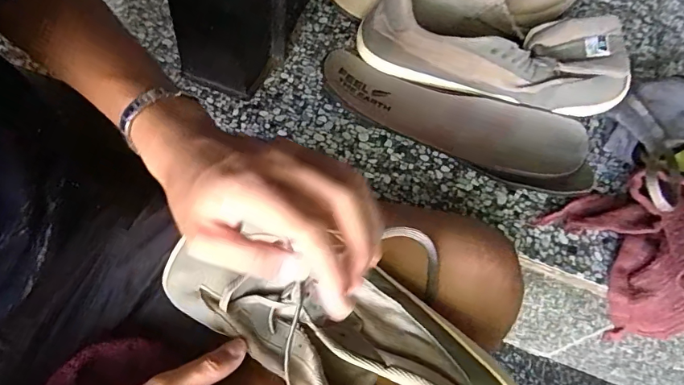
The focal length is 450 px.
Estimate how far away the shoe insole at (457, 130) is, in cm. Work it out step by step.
Edges: (324, 86), (590, 168)
Real size ≈ 29.0 cm
Size in pixels = √((590 − 324)² + (168 − 86)²) = 278 px
Depth = focal length × real size / size in pixels = 450 × 29.0 / 278 = 46.9 cm
